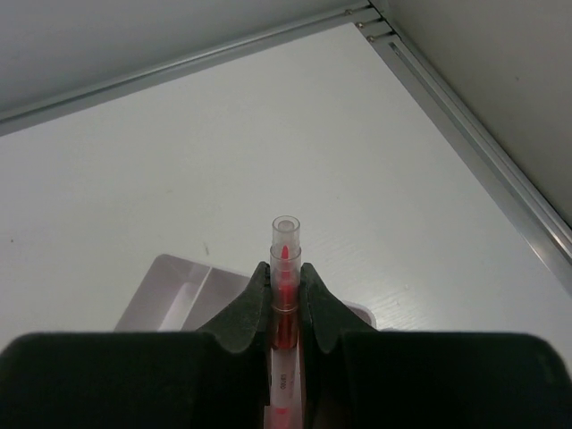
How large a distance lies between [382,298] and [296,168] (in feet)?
0.492

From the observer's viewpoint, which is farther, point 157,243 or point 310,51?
point 310,51

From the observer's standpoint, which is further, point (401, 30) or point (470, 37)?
point (401, 30)

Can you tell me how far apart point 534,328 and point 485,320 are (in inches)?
1.56

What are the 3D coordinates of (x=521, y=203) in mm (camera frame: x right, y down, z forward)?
(236, -14, 355)

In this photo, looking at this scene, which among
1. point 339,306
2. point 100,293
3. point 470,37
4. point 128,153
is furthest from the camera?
point 470,37

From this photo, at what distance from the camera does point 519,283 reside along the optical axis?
0.305 m

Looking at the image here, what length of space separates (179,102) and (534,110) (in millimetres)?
381

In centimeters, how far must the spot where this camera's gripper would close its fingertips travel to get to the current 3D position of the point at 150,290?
14.1

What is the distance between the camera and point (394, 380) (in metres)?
0.031

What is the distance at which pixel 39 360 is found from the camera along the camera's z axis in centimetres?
3.2

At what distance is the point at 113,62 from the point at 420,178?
38.5 cm

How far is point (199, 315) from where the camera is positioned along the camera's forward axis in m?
0.216

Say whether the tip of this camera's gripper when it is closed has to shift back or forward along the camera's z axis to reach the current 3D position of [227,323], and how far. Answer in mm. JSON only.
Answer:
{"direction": "back", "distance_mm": 65}

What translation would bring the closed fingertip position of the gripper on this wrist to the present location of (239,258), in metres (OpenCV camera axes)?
(-0.043, 0.014, 0.165)

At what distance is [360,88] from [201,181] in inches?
8.19

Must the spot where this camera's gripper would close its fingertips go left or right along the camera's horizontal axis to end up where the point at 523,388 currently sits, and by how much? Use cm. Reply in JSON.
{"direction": "right", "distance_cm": 2.3}

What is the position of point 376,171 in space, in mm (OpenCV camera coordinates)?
(87, -46, 353)

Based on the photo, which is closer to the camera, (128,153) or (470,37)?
(128,153)

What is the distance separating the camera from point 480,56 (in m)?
0.401

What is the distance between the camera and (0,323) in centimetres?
29.0

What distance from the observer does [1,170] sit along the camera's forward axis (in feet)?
1.159

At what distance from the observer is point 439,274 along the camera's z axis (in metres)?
0.308

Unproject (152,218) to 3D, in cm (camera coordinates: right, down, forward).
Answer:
(-13.0, 0.1, 33.1)

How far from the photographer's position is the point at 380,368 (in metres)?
0.032

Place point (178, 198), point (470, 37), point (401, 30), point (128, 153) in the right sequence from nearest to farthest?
1. point (178, 198)
2. point (128, 153)
3. point (470, 37)
4. point (401, 30)

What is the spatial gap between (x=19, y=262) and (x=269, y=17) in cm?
40.4
